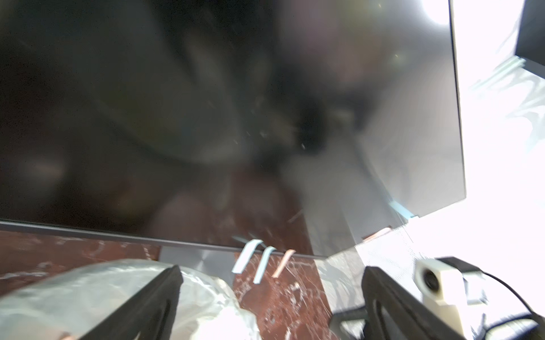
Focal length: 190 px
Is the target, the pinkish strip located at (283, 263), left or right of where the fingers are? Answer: Right
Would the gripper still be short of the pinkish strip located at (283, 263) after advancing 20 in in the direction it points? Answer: No
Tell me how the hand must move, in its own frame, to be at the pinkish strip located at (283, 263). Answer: Right by 1.1 in; down by 11.3 in; forward by 9.2 in
